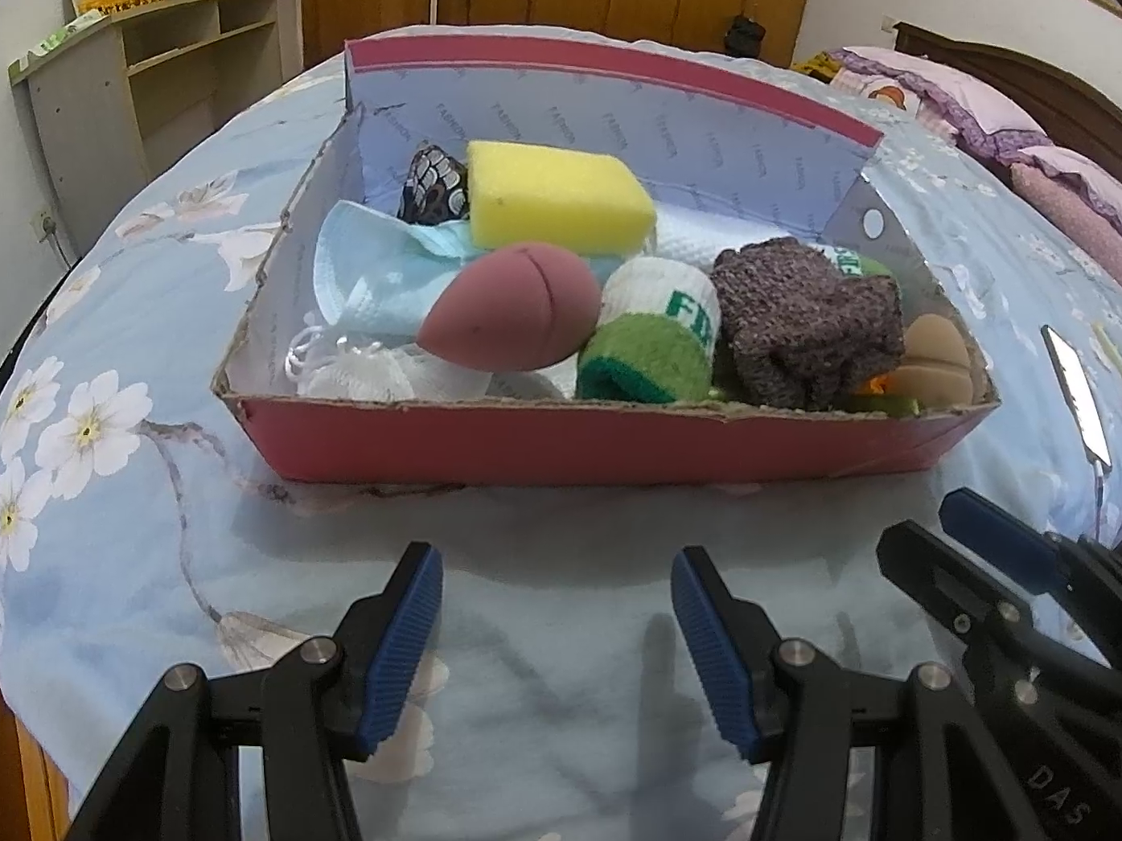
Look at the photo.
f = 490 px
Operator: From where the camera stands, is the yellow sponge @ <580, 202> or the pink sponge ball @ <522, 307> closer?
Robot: pink sponge ball
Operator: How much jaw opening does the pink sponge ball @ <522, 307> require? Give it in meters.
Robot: 0.049
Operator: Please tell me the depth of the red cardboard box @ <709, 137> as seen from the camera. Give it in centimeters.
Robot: 21.0
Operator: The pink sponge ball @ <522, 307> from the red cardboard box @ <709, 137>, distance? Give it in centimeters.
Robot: 16.5
